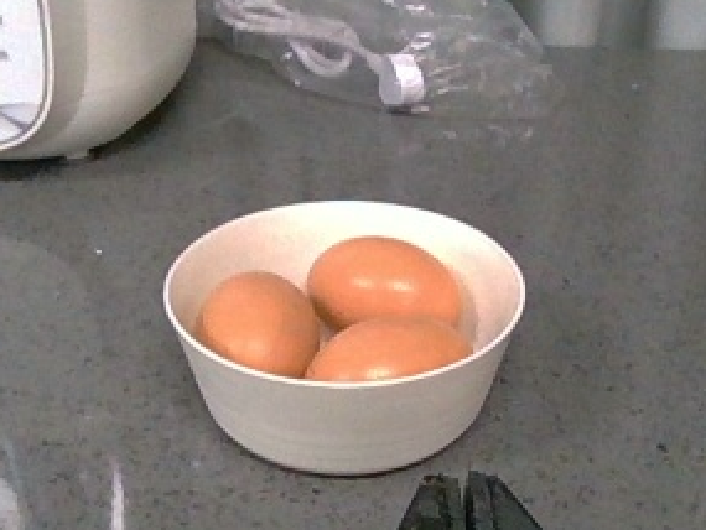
I'd like the distance from the camera to point x=402, y=392. No need to be exact.
Answer:
284 millimeters
What depth would a depth sensor at the camera report for point x=694, y=18? No need to be exact.
Answer:
724 millimeters
Can you estimate how far point x=533, y=221 is from point x=684, y=221? No need to be exact.
Answer:
73 millimeters
